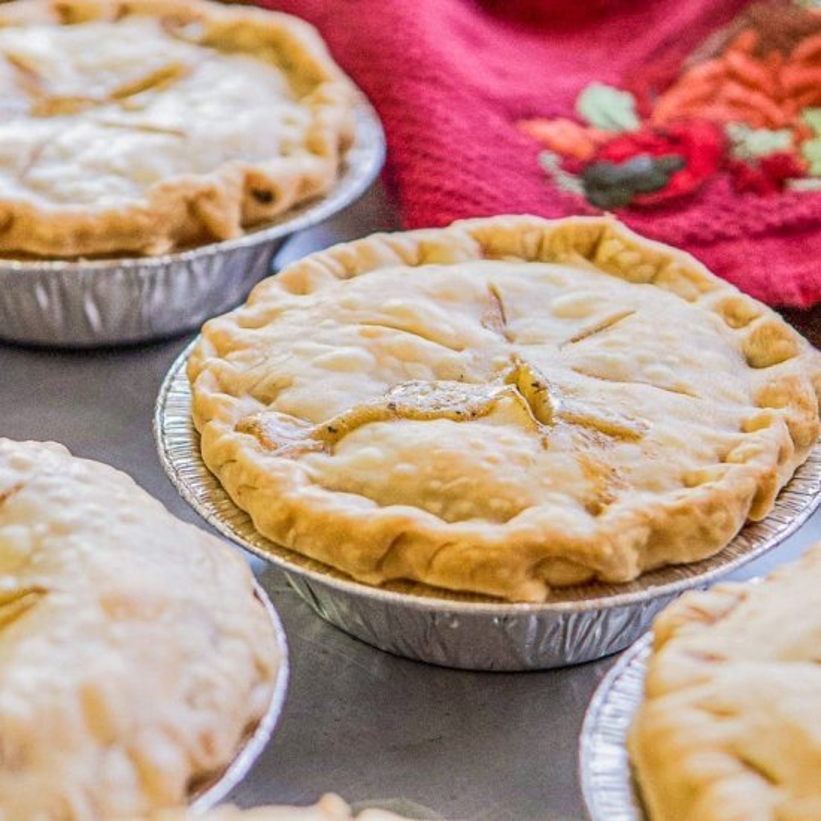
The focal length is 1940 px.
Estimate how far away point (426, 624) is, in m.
0.568
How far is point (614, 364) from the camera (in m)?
0.616
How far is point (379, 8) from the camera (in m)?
0.829
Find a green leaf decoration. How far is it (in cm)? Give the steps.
Position in the image: (627, 178)
Edge pixels: (584, 191), (684, 163)
Apparent size = √((684 − 584)² + (191 − 163)²) = 104 px
Actual size ≈ 4.2 cm
Depth = focal length × actual size ÷ apparent size = 1940 × 4.2 ÷ 104 = 78.3 cm
